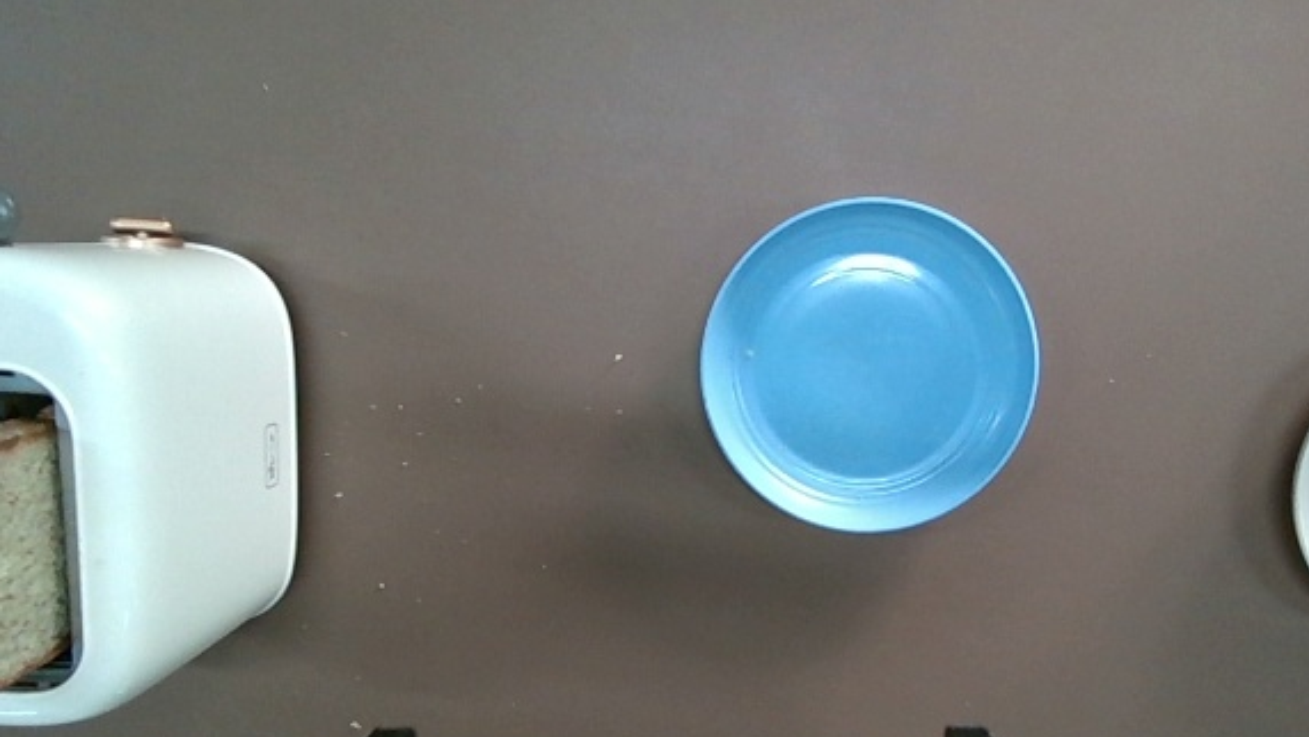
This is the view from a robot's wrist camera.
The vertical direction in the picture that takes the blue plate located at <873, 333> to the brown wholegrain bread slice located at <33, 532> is down.
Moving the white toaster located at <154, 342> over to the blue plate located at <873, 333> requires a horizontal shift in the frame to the right.
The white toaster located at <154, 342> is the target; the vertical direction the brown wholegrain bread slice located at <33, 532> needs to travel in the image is up.
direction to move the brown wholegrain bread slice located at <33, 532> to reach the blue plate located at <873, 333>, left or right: right
